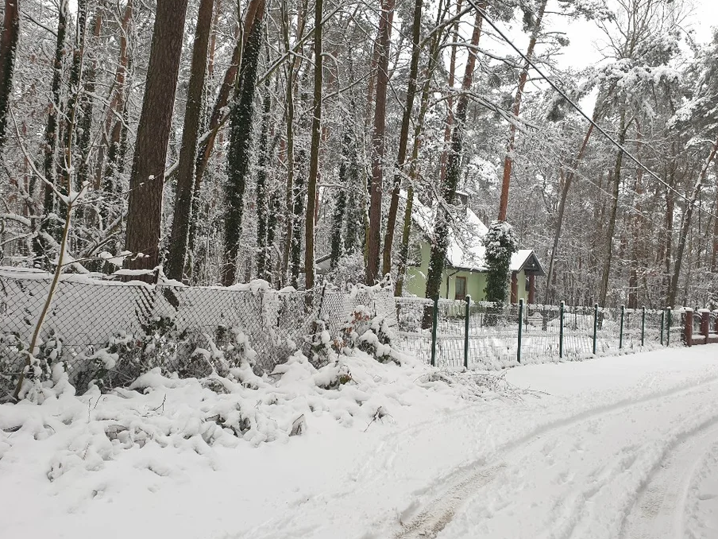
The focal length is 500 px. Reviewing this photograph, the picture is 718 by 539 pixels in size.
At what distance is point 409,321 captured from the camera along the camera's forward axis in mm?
9472

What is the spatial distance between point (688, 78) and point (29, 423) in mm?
27162

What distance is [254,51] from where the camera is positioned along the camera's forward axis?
30.5 feet

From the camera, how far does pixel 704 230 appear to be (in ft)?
136

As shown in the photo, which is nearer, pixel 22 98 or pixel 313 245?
pixel 313 245

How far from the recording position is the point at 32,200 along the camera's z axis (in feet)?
28.8

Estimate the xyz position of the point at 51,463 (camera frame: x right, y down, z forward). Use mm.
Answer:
(-2202, 1390, 3610)

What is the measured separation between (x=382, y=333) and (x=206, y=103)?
8.05 meters

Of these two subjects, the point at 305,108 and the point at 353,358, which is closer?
the point at 353,358

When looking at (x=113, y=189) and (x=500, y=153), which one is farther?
(x=500, y=153)

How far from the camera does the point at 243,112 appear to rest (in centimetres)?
955

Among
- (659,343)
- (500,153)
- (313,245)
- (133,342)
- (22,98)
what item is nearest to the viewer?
(133,342)

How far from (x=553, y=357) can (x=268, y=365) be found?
836cm

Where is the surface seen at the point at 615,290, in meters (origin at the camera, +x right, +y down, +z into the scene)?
(17.21, 1.41, 33.84)

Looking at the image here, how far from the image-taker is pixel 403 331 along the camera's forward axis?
9386mm

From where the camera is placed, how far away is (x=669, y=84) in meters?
19.3

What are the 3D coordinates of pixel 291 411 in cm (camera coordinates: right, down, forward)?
(-75, 157, 558)

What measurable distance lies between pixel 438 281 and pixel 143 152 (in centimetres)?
1134

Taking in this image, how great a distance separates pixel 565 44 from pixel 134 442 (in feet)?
64.1

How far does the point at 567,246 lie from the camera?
4428cm

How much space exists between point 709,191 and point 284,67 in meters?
31.4

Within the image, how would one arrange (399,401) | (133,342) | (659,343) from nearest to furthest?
(133,342) < (399,401) < (659,343)

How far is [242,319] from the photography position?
6.39m
